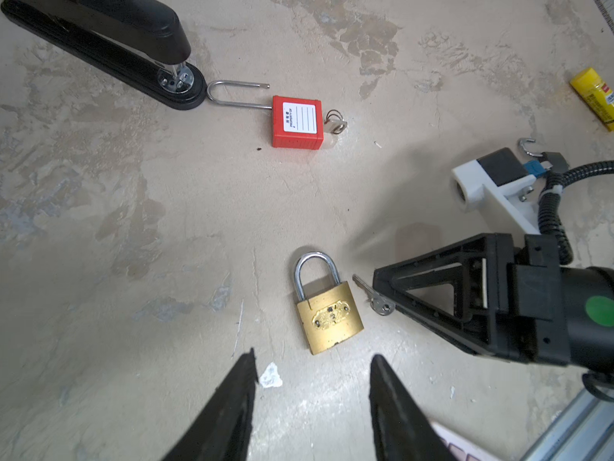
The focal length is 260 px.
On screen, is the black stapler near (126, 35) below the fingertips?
No.
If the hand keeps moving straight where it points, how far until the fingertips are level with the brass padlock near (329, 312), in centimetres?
9.3 centimetres in the pointing direction.
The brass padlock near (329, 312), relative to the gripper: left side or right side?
I'm going with right.
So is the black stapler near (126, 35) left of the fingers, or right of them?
For the black stapler near (126, 35), it's left.
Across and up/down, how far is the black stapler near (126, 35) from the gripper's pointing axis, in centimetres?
It's 12.5 centimetres to the left and 11.6 centimetres up.
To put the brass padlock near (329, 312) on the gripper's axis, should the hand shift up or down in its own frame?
It's down.
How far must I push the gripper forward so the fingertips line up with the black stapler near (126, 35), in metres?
0.152 metres more.
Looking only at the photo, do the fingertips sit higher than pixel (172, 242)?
No.
